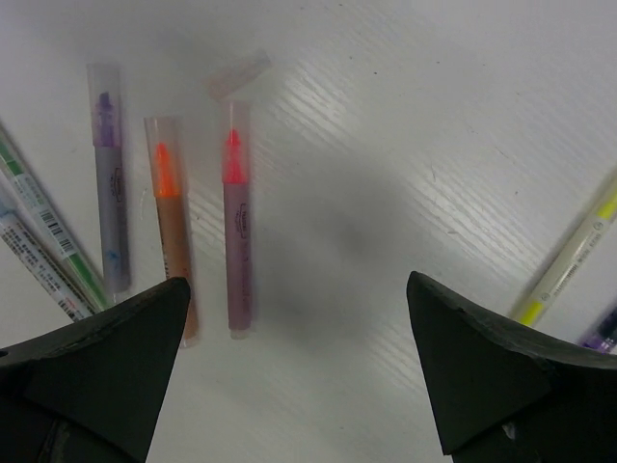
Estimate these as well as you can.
* **lateral correction for the orange highlighter @ (161, 129):** Left
* **Euclidean distance to the green pen @ (26, 188) from fingertips:** 6.1 inches
* **fingertips → the pink highlighter @ (236, 173):** 2.8 inches
